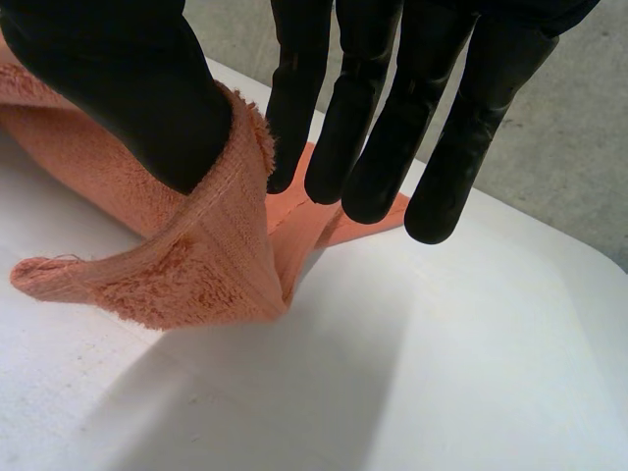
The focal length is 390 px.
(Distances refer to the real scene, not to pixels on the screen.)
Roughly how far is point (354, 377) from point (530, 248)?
0.366 meters

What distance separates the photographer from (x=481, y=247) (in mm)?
436

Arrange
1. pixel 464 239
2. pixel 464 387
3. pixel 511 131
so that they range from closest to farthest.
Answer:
pixel 464 387, pixel 464 239, pixel 511 131

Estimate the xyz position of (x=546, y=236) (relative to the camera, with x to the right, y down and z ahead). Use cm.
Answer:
(33.1, 0.7, 53.9)

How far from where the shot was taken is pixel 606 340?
1.266 feet

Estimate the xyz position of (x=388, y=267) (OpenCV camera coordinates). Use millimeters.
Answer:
(65, 30, 326)

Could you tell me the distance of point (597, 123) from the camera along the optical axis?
1.728 feet

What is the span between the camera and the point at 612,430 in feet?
0.976

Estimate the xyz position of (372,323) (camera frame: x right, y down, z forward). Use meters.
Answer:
(0.043, 0.064, 0.271)

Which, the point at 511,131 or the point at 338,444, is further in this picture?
the point at 511,131

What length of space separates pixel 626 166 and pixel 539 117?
0.442 ft

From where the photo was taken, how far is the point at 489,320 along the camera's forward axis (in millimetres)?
337

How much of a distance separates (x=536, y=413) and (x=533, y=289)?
16.6 centimetres

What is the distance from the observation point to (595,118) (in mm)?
526

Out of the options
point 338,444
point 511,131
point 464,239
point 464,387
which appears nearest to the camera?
point 338,444

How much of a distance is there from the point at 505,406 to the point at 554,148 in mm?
433

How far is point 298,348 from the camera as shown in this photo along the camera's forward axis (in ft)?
0.746

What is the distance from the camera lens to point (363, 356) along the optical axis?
0.247 meters

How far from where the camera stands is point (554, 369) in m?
0.322

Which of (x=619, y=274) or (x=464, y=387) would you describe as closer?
(x=464, y=387)

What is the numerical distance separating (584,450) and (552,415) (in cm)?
2.7

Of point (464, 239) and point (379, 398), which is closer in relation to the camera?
point (379, 398)

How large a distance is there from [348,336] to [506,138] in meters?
0.468
